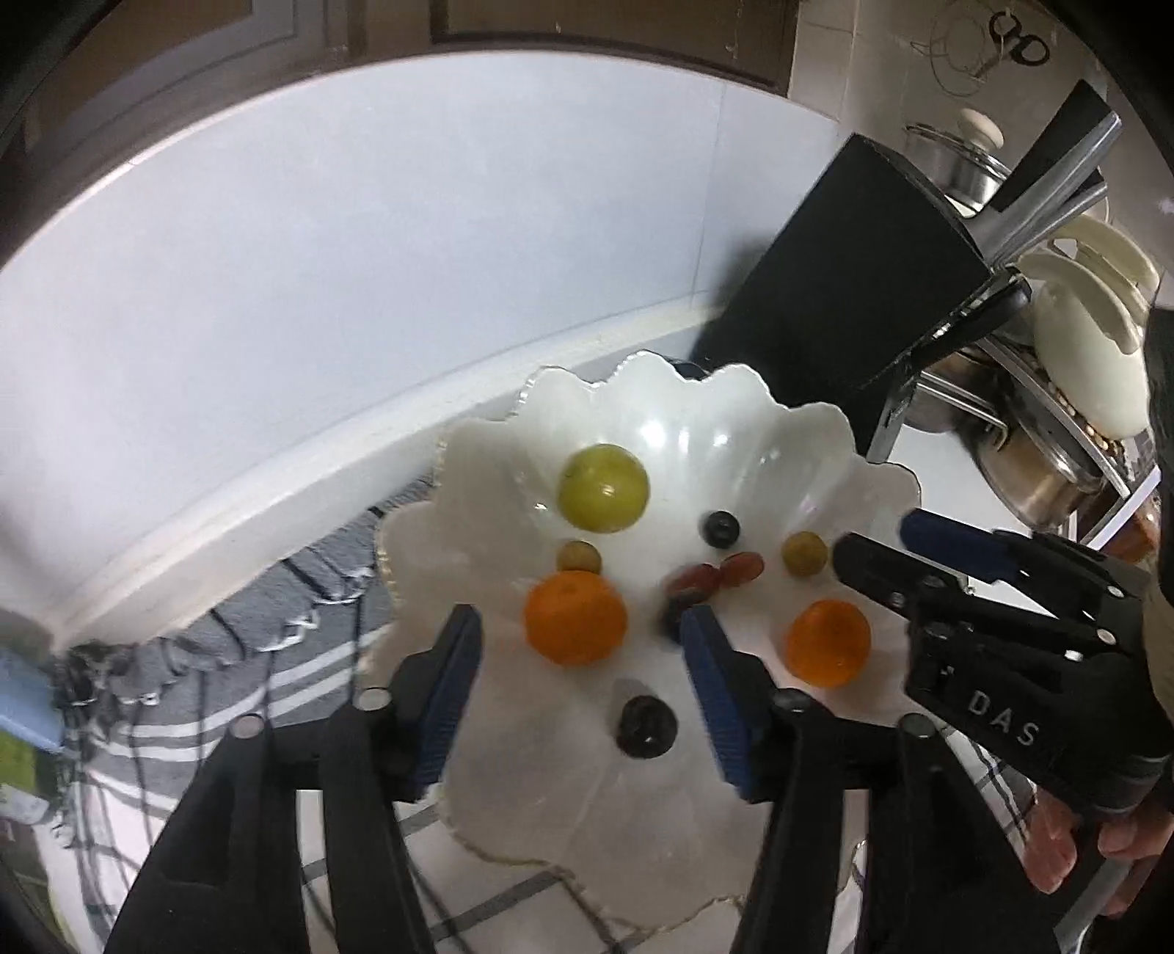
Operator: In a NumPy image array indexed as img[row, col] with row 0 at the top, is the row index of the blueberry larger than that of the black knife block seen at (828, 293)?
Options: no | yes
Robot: yes
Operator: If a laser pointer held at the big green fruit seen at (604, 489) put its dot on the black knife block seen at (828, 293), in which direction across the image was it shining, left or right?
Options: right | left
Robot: right
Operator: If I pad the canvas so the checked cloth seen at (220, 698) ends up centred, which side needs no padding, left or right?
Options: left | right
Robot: right
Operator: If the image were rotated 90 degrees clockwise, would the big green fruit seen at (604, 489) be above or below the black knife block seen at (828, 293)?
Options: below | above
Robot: above
